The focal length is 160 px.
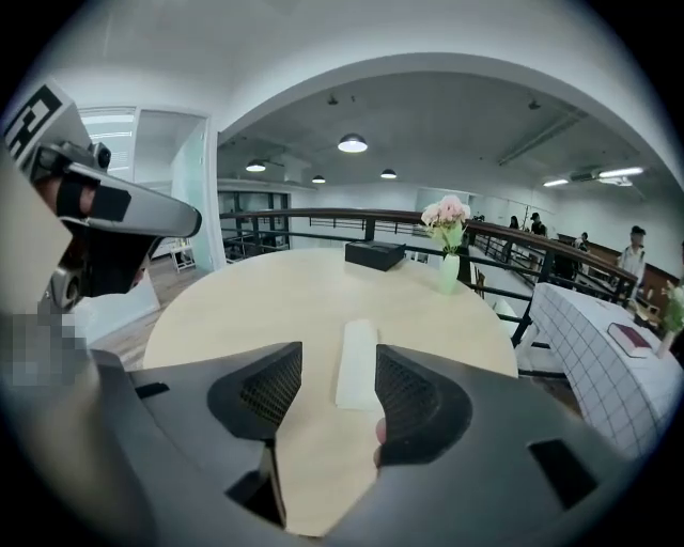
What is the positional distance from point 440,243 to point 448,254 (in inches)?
1.67

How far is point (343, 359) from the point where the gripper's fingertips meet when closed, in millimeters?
163

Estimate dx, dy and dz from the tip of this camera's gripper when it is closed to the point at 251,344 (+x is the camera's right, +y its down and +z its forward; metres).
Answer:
(-0.153, 0.089, 0.156)

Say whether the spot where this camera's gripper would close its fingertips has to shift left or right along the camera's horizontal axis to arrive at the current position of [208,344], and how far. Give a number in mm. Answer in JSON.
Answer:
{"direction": "left", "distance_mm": 240}

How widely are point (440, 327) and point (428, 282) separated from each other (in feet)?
0.820

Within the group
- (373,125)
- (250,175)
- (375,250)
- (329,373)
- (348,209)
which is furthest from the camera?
(250,175)

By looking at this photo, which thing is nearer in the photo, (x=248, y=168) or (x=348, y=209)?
(x=348, y=209)

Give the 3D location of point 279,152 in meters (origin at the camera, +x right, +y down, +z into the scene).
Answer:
(-1.755, -3.474, 4.068)

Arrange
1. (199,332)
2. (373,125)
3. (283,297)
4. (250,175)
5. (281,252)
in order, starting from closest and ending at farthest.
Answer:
(199,332)
(283,297)
(281,252)
(373,125)
(250,175)

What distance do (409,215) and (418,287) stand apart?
2.069 ft

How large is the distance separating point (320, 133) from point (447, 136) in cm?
324.6

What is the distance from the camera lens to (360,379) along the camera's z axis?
0.670ft

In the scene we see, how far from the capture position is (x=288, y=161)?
4.366 m

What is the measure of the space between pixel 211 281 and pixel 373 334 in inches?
22.21

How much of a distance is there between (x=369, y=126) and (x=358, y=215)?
12.147ft

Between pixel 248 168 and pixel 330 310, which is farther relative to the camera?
pixel 248 168

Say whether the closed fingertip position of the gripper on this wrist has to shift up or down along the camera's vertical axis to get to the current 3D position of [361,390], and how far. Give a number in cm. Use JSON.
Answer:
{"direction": "down", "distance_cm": 11.4}

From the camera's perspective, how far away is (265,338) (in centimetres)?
28.2

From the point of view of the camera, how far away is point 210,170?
60.91 inches

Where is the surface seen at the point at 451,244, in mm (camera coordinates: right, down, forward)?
(333, -71, 416)

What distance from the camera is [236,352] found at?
0.790 feet

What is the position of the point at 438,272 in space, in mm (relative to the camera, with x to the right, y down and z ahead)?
(426, 20, 620)

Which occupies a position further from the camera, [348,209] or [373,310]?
[348,209]

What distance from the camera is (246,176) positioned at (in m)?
4.150

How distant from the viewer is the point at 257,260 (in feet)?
2.344

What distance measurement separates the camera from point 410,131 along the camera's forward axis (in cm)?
310.2

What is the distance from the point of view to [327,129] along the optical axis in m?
3.288
